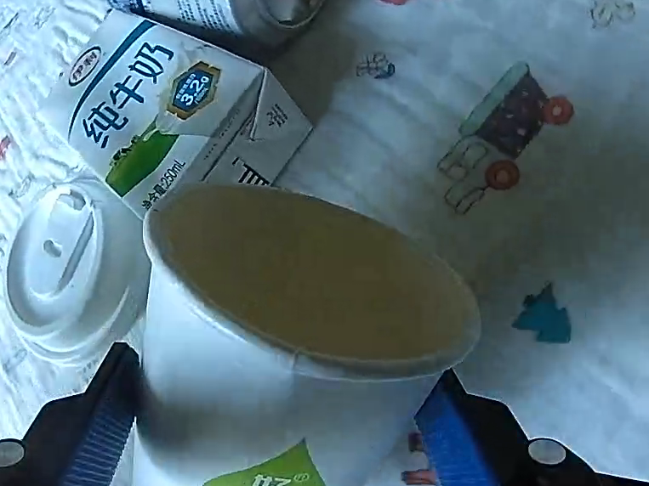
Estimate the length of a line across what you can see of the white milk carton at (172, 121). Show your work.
Physical size ~ 6.1 cm
Endpoints: (117, 192), (226, 52)
Size in pixels = sqrt((226 - 117)**2 + (192 - 52)**2) = 177 px
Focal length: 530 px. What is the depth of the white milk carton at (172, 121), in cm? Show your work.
Distance from the camera = focal length * physical size / size in pixels = 530 * 6.1 / 177 = 18.3 cm
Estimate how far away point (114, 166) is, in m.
0.179
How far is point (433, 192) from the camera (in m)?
0.166
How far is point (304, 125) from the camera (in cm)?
19.1
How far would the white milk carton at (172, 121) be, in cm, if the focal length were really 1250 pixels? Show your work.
Distance from the camera = focal length * physical size / size in pixels = 1250 * 6.1 / 177 = 43.1 cm
